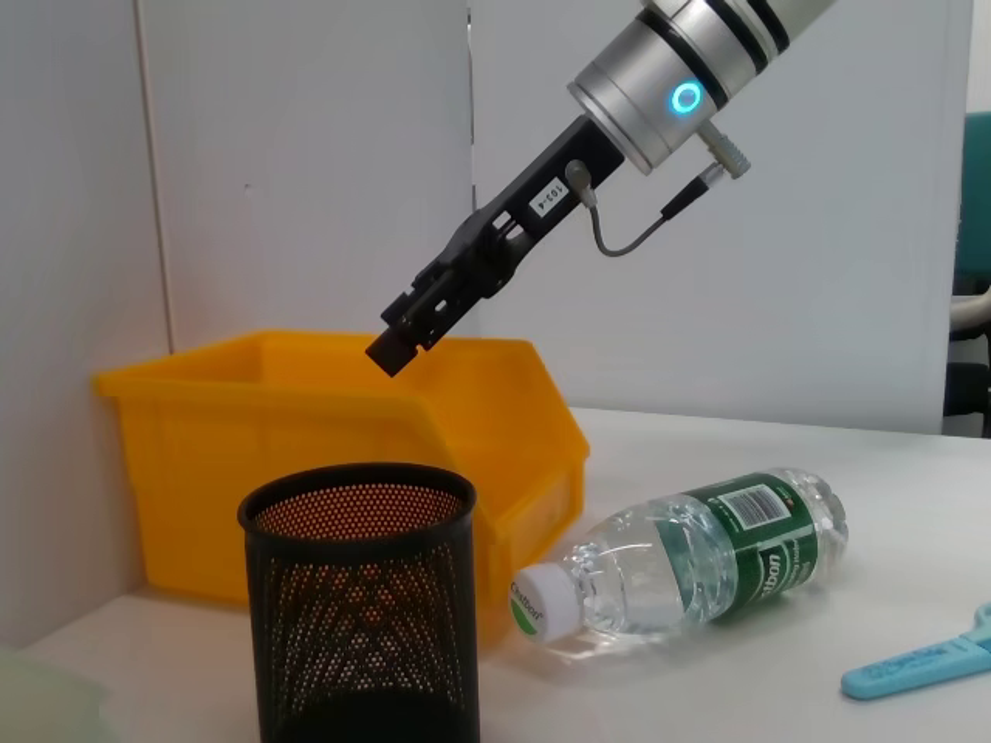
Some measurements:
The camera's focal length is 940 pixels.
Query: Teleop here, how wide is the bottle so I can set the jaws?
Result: ~5.8 centimetres
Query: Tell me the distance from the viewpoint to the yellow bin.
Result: ~45.1 centimetres
